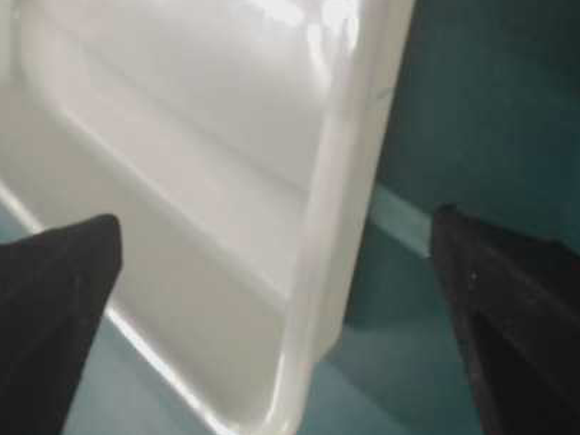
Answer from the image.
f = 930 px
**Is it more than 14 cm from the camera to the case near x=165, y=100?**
yes

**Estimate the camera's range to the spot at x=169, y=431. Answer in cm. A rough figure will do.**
About 39 cm from the camera.

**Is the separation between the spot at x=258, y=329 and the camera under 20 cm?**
no

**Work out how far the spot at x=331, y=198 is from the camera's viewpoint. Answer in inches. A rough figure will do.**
9 in or so.

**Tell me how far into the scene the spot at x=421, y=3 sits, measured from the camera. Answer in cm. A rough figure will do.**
It's 24 cm away.

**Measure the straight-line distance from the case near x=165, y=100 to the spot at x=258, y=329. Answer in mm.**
About 93 mm.

